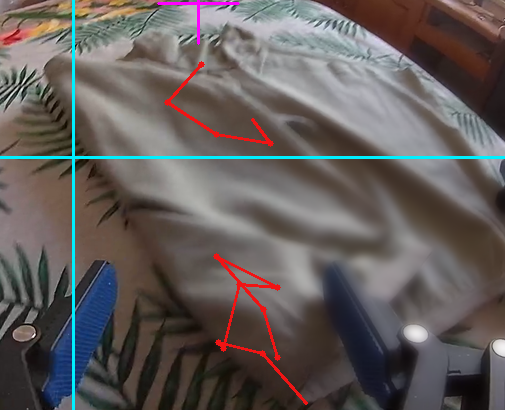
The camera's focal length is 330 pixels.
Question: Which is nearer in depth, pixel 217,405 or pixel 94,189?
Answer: pixel 217,405

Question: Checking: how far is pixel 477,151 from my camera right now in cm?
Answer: 26.0 cm

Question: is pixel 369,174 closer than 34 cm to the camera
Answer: yes

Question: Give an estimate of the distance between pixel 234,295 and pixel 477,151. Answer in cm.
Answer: 27.0 cm

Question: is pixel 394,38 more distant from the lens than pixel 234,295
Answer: yes

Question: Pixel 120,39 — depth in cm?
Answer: 27.3 cm

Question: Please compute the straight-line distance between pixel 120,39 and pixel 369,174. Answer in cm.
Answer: 25.3 cm

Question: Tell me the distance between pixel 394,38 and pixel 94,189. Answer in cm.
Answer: 138.2 cm

